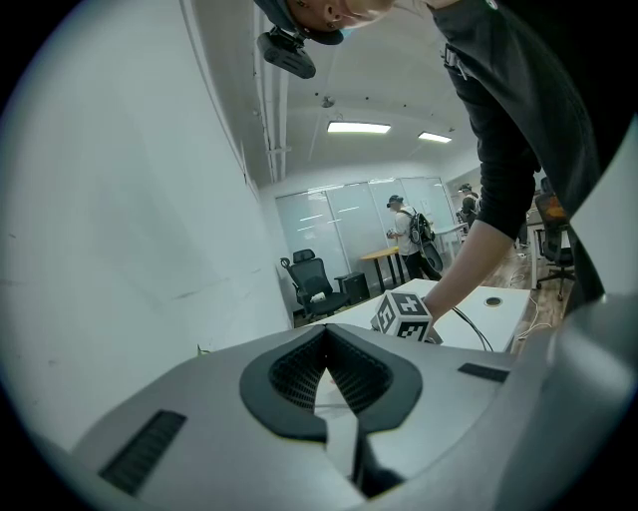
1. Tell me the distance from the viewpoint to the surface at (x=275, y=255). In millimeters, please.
In this image, the depth of the surface at (x=275, y=255) is roughly 2865 millimeters.
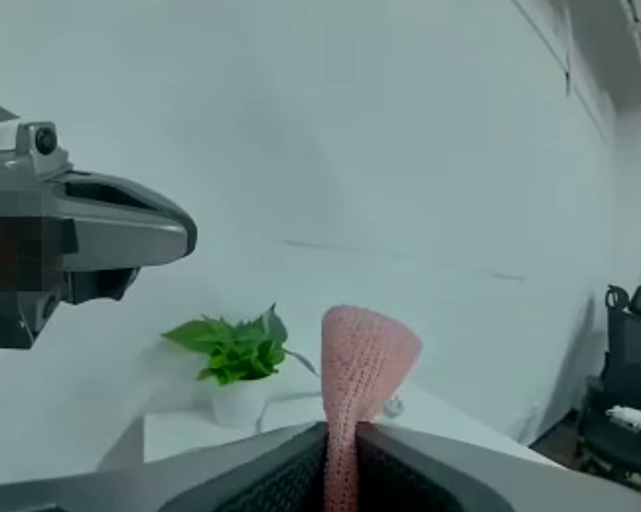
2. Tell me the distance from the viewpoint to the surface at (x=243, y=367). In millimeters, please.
In this image, the depth of the surface at (x=243, y=367) is roughly 420 millimeters.
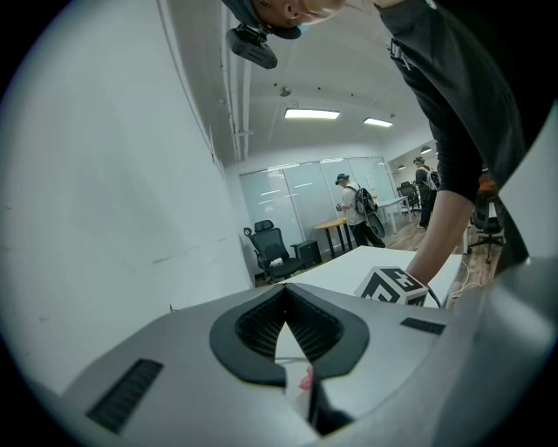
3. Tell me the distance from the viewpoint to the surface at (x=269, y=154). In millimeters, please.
In this image, the depth of the surface at (x=269, y=154) is roughly 3138 millimeters.
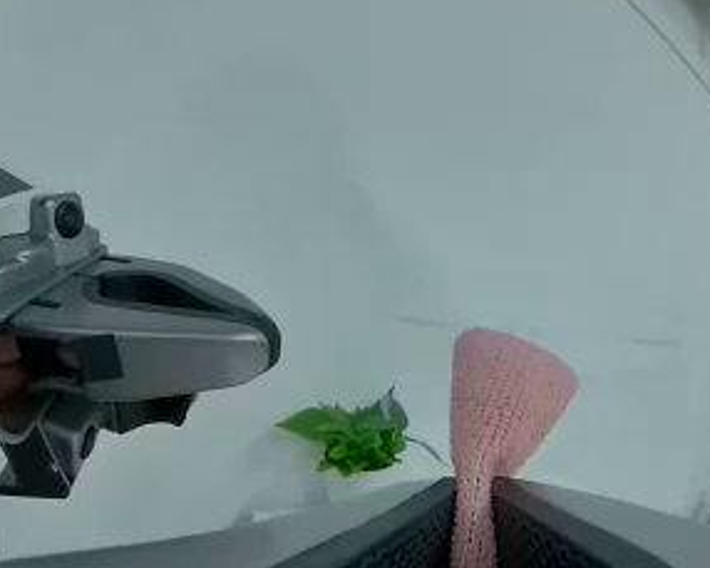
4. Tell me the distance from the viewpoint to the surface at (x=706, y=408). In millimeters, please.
In this image, the depth of the surface at (x=706, y=408) is roughly 1021 millimeters.
